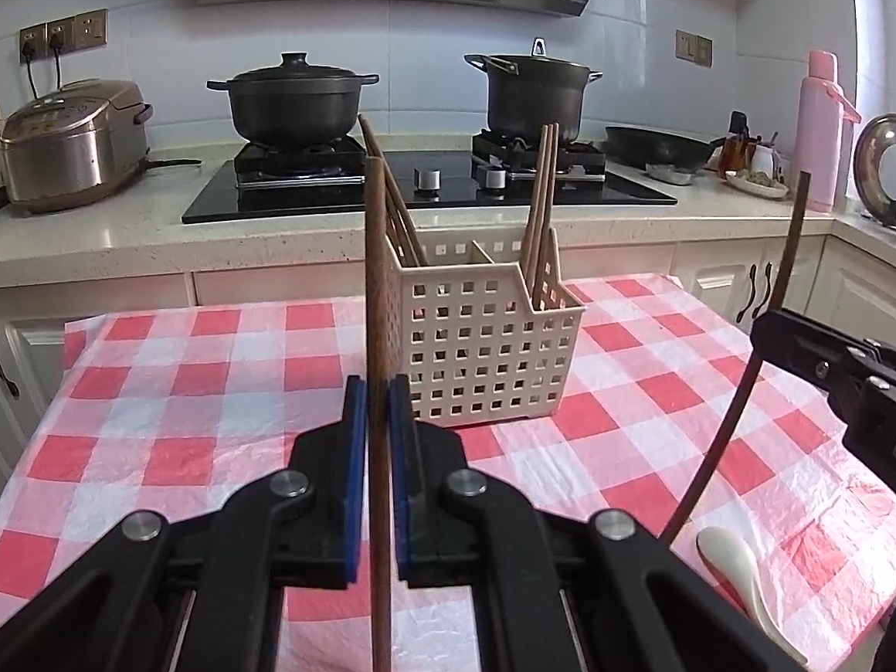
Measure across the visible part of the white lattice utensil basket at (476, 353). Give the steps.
Actual size ~ 16.0 cm
Opposite edges: (480, 228), (488, 421)
Size in pixels = sqrt((488 - 480)**2 + (421 - 228)**2) = 193 px
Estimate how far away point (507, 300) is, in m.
0.325
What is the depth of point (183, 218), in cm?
58.2
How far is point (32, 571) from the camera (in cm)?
21.0
